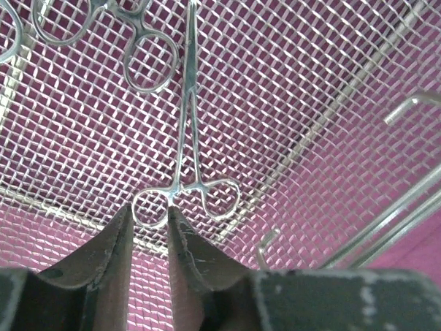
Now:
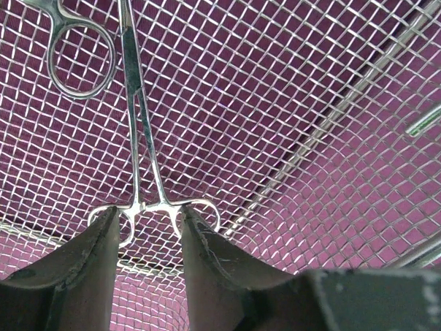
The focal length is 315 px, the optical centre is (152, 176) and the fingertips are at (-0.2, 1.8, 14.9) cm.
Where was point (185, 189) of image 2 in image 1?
[214, 172]
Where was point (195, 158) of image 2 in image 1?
[224, 146]
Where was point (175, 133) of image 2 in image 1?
[212, 124]
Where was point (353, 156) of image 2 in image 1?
[341, 144]
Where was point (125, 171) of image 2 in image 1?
[170, 157]
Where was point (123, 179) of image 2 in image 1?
[165, 164]
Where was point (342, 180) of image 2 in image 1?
[334, 163]
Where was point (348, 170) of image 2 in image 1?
[338, 154]
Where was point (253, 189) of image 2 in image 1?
[266, 173]
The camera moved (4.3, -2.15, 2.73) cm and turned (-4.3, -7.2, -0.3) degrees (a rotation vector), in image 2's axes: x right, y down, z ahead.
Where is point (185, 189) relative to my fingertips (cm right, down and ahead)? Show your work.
In image 1: (214, 172)
Lens distortion: small
Without the rotation = (214, 172) rotated by (4.3, 7.2, 0.3) degrees = (257, 148)
Shift in x = 257 - 185 = 72 px
Pixels from centre = 257 - 152 = 105 px
Depth = (focal length * move right - pixels from centre * move ahead) / shift = (315 * 4.3 - 105 * 2.73) / 72 = (1354.5 - 286.65) / 72 = 1067.85 / 72 = 14.8 cm
Right of the camera = (x - centre x) * depth / focal length = (185 - 152) * 14.8 / 315 = 1.6 cm
Down from the camera = (y - centre y) * depth / focal length = (189 - 176) * 14.8 / 315 = 0.6 cm
From the fingertips = (right, down, depth) - fingertips = (1.6, 0.6, 14.8) - (-0.2, 1.8, 14.9) = (1.8, -1.2, -0.1) cm
Between the fingers? maybe
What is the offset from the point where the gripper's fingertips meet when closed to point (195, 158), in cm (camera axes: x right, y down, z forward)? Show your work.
In image 1: (224, 146)
Lens distortion: small
Without the rotation = (224, 146) rotated by (4.3, 7.2, 0.3) degrees = (268, 121)
Shift in x = 268 - 195 = 73 px
Pixels from centre = 268 - 152 = 116 px
Depth = (focal length * move right - pixels from centre * move ahead) / shift = (315 * 4.3 - 116 * 2.73) / 73 = (1354.5 - 316.68) / 73 = 1037.82 / 73 = 14.2 cm
Right of the camera = (x - centre x) * depth / focal length = (195 - 152) * 14.2 / 315 = 1.9 cm
Down from the camera = (y - centre y) * depth / focal length = (158 - 176) * 14.2 / 315 = -0.8 cm
From the fingertips = (right, down, depth) - fingertips = (1.9, -0.8, 14.2) - (-0.2, 1.8, 14.9) = (2.1, -2.6, -0.7) cm
Between the fingers? no
